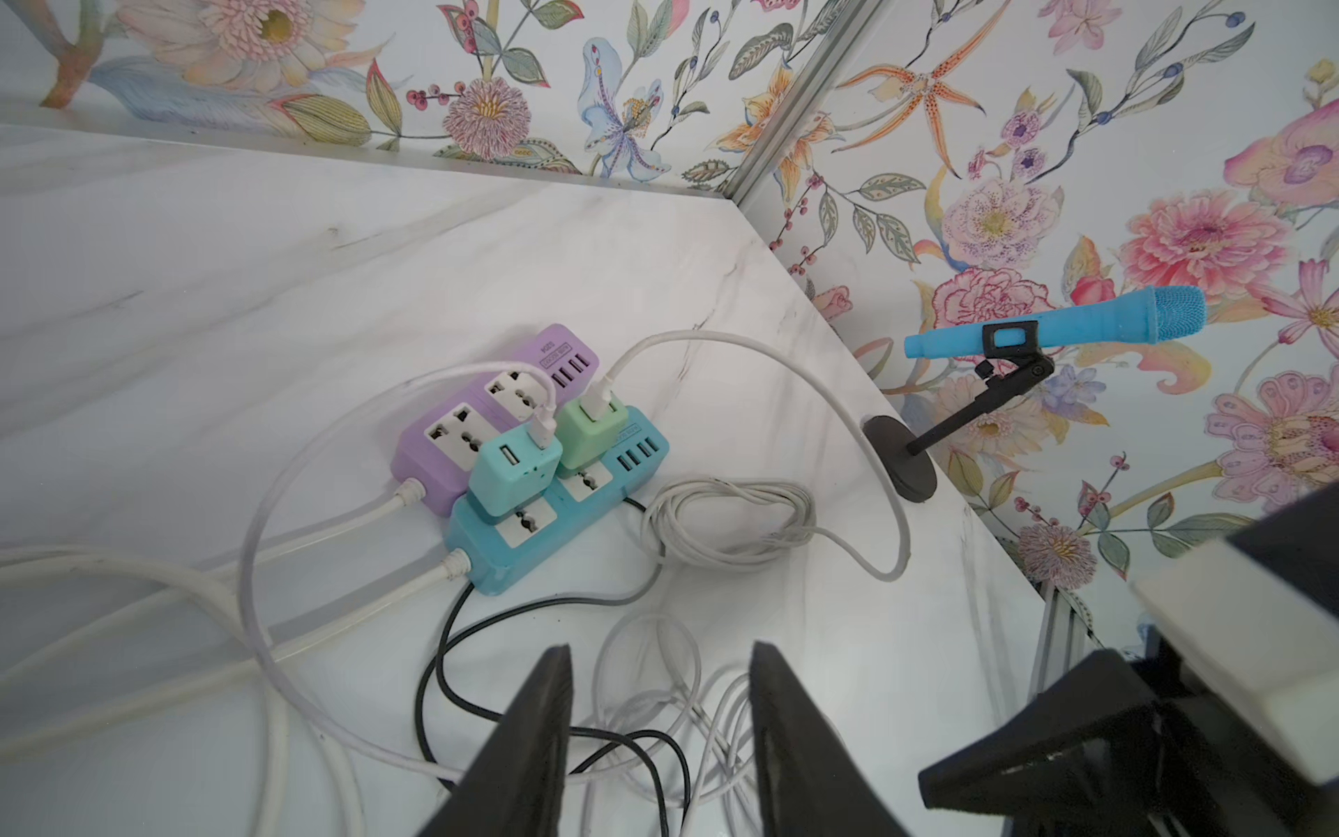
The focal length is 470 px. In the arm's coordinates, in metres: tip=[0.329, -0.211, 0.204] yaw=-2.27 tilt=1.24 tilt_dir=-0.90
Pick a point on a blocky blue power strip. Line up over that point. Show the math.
Blocky blue power strip: at (522, 551)
Where the gripper would land: (455, 770)
Offset right in the image ~ 0.003 m
Offset up in the image ~ 0.089 m
Image right, in the arm's axes = (cos(yaw), sin(yaw)) = (cos(-2.27), sin(-2.27)) = (-0.644, -0.765)
Image up, in the arm's axes = (-sin(yaw), cos(yaw)) = (0.765, -0.644)
Move = offset right * image right + offset up * image up = 0.003 * (-0.644, -0.765) + 0.089 * (0.765, -0.644) = (0.066, -0.060) m
Goal = tip + move = (0.329, -0.211) + (0.066, -0.060) = (0.395, -0.271) m
Length of the move = sqrt(0.066**2 + (-0.060)**2) = 0.089 m
Lined up to begin with (within 0.02 m)? 0.089 >= 0.02, so no
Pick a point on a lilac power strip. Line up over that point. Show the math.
Lilac power strip: at (435, 450)
Where the gripper would land: (455, 770)
Offset right in the image ~ -0.055 m
Offset up in the image ~ 0.134 m
Image right, in the arm's axes = (cos(yaw), sin(yaw)) = (cos(-2.27), sin(-2.27)) = (-0.644, -0.765)
Image up, in the arm's axes = (-sin(yaw), cos(yaw)) = (0.765, -0.644)
Move = offset right * image right + offset up * image up = -0.055 * (-0.644, -0.765) + 0.134 * (0.765, -0.644) = (0.138, -0.044) m
Goal = tip + move = (0.329, -0.211) + (0.138, -0.044) = (0.467, -0.255) m
Length of the move = sqrt(0.138**2 + (-0.044)**2) = 0.145 m
Lined up to begin with (within 0.02 m)? 0.145 >= 0.02, so no
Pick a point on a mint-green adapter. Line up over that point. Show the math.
Mint-green adapter: at (591, 435)
Where the gripper would land: (455, 770)
Offset right in the image ~ 0.019 m
Offset up in the image ~ 0.141 m
Image right, in the arm's axes = (cos(yaw), sin(yaw)) = (cos(-2.27), sin(-2.27)) = (-0.644, -0.765)
Image up, in the arm's axes = (-sin(yaw), cos(yaw)) = (0.765, -0.644)
Move = offset right * image right + offset up * image up = 0.019 * (-0.644, -0.765) + 0.141 * (0.765, -0.644) = (0.096, -0.105) m
Goal = tip + move = (0.329, -0.211) + (0.096, -0.105) = (0.425, -0.316) m
Length of the move = sqrt(0.096**2 + (-0.105)**2) = 0.142 m
Lined up to begin with (within 0.02 m)? 0.142 >= 0.02, so no
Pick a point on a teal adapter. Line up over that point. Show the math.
Teal adapter: at (515, 464)
Where the gripper would land: (455, 770)
Offset right in the image ~ -0.018 m, after correcting for the viewing angle (in raw pixels, the point is right of the landing spot)
Offset up in the image ~ 0.110 m
Image right, in the arm's axes = (cos(yaw), sin(yaw)) = (cos(-2.27), sin(-2.27)) = (-0.644, -0.765)
Image up, in the arm's axes = (-sin(yaw), cos(yaw)) = (0.765, -0.644)
Move = offset right * image right + offset up * image up = -0.018 * (-0.644, -0.765) + 0.110 * (0.765, -0.644) = (0.096, -0.057) m
Goal = tip + move = (0.329, -0.211) + (0.096, -0.057) = (0.425, -0.268) m
Length of the move = sqrt(0.096**2 + (-0.057)**2) = 0.112 m
Lined up to begin with (within 0.02 m)? 0.112 >= 0.02, so no
